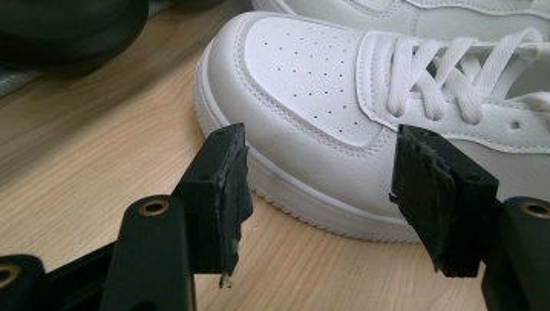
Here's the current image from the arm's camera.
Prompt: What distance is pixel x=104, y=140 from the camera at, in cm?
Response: 17.3cm

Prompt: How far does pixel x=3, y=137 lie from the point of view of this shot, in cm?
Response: 16.1cm

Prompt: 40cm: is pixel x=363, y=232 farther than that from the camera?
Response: Nope

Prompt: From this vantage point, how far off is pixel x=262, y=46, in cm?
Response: 15.2cm

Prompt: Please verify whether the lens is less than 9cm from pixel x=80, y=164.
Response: Nope

